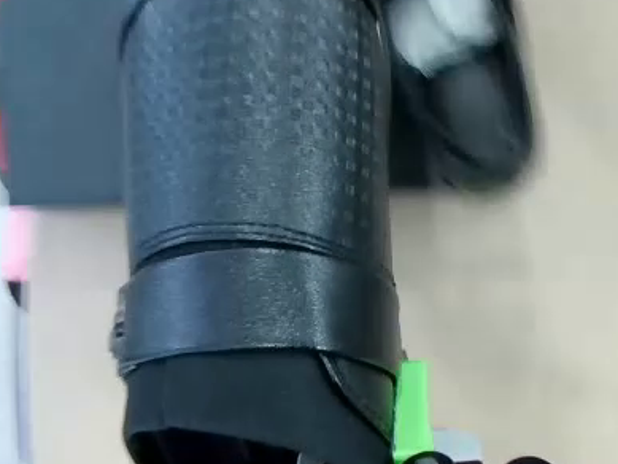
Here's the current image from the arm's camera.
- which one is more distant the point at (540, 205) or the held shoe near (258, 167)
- The point at (540, 205), it's more distant.
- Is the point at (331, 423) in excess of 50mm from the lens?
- Yes
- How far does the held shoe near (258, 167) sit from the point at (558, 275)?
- Around 36.8cm.
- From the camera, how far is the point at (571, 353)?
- Its depth is about 40.4cm.
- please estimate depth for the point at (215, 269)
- Around 10.5cm.
